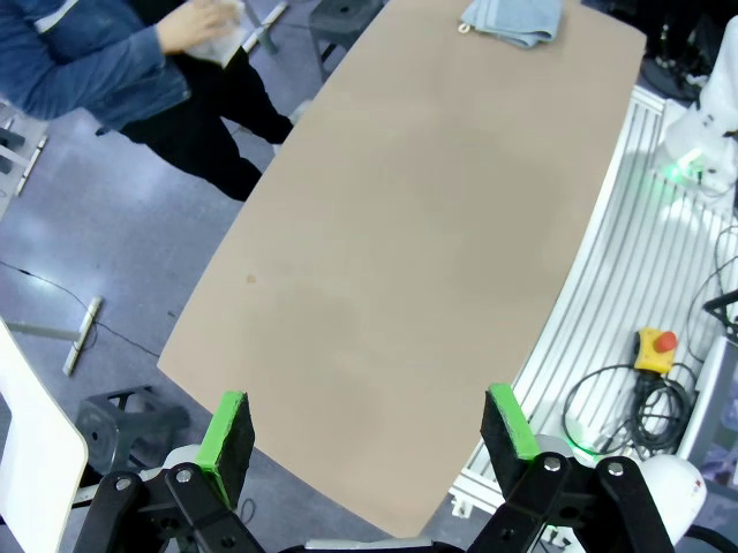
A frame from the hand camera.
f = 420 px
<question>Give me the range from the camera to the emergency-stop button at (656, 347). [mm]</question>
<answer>Depth: 654 mm.</answer>
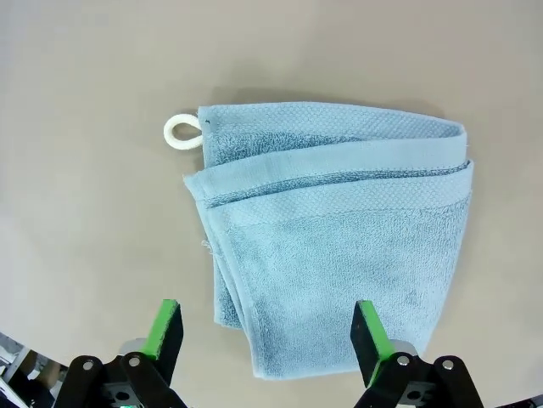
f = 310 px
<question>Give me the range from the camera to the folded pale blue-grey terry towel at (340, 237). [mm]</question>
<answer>Depth: 191 mm.</answer>
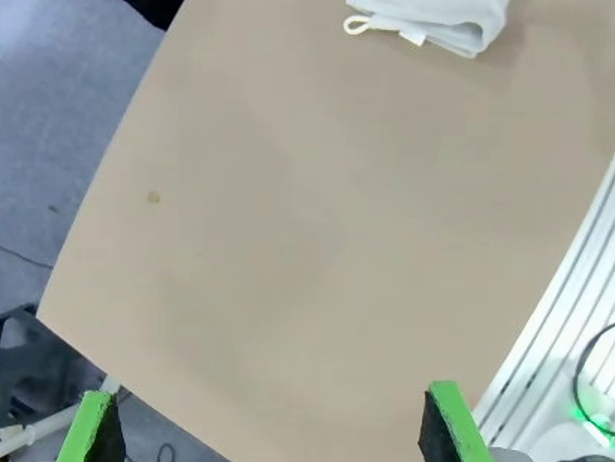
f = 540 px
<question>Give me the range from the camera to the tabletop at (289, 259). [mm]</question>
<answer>Depth: 672 mm.</answer>
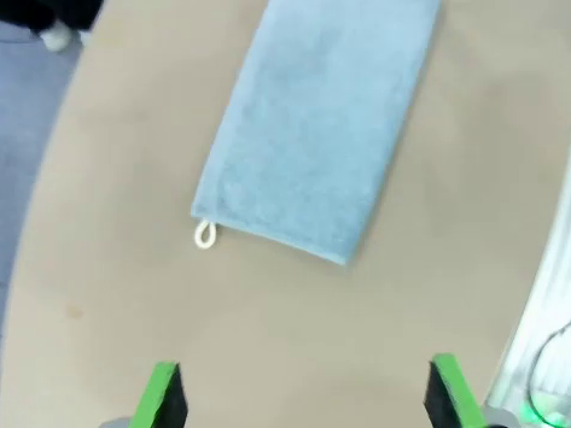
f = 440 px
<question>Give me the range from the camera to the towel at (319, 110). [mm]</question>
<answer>Depth: 462 mm.</answer>
